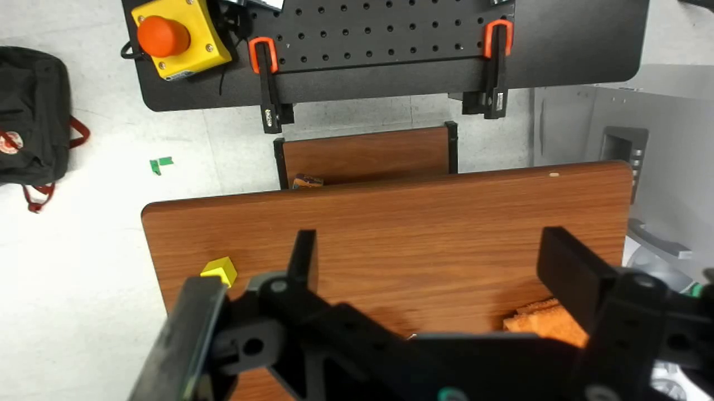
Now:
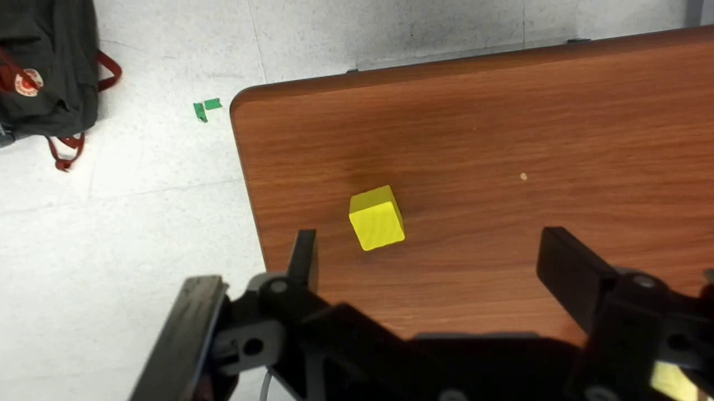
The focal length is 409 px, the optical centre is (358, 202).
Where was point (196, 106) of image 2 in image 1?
[152, 162]
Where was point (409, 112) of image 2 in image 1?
[236, 220]
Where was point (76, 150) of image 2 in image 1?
[47, 196]
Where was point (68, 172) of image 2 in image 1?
[38, 214]
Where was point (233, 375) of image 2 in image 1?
on the gripper
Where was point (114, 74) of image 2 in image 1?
[83, 135]
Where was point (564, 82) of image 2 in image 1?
[312, 207]
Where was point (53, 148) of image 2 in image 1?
[27, 194]
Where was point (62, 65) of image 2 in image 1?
[39, 130]
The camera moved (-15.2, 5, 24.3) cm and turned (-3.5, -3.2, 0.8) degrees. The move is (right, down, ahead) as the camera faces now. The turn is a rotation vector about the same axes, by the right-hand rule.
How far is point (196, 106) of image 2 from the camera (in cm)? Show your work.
Match in image 1: (152, 162)
Lens distortion: small
With the camera's turn undone = (152, 162) rotated by (3.5, 3.2, -0.8) degrees = (178, 141)
Parallax in y = 141 - 106 = 35 px
Pixels from centre = 141 - 202 = -61 px
Depth = (focal length * move down - pixels from centre * move ahead) / parallax = (409 * 5 - (-61) * 24.3) / 35 = (2045 - (-1482.3)) / 35 = 3527.3 / 35 = 100.8 cm
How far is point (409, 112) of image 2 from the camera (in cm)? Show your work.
Match in image 1: (236, 220)
Lens distortion: small
With the camera's turn undone = (236, 220) rotated by (3.5, 3.2, -0.8) degrees = (261, 196)
Parallax in x = 261 - 409 = -148 px
Pixels from centre = 261 - 358 = -97 px
Depth = (focal length * move right - pixels from centre * move ahead) / parallax = (409 * (-15.2) - (-97) * 24.3) / (-148) = (-6216.8 - (-2357.1)) / (-148) = -3859.7 / (-148) = 26.1 cm
